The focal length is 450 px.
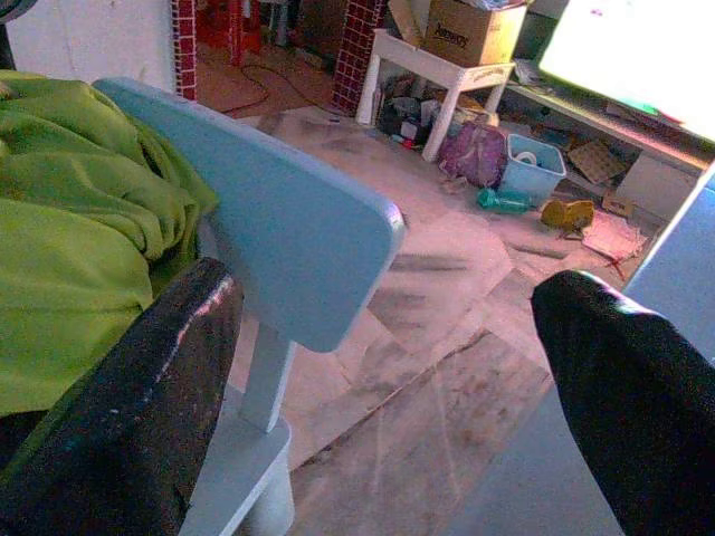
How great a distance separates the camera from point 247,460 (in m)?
0.538

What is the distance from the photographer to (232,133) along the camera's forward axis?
41.0 centimetres

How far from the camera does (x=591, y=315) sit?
0.081 m

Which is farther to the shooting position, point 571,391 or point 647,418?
point 571,391

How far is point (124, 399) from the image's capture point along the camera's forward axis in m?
0.060

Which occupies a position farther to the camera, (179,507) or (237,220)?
(237,220)

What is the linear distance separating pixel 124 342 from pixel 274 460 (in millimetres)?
537

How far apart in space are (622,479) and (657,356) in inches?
0.84

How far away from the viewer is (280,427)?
0.587 metres

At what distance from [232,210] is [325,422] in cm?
62.9

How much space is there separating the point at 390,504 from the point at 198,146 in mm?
728

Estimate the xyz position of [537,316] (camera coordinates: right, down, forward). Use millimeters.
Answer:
(41, 12, 104)

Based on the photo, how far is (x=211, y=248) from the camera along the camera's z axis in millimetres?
391

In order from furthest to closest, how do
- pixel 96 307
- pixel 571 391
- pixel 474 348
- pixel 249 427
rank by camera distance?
pixel 474 348 → pixel 249 427 → pixel 96 307 → pixel 571 391

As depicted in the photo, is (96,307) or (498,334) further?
(498,334)

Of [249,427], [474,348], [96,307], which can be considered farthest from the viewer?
[474,348]

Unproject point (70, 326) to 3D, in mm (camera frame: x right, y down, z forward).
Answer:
(-141, 30, 222)

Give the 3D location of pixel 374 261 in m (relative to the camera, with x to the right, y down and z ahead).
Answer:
(0.014, -0.002, 0.386)

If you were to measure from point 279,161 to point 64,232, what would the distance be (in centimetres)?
19.8

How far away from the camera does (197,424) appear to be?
77 millimetres

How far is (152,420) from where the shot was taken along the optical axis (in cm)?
6.1

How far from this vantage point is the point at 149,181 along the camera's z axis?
341mm
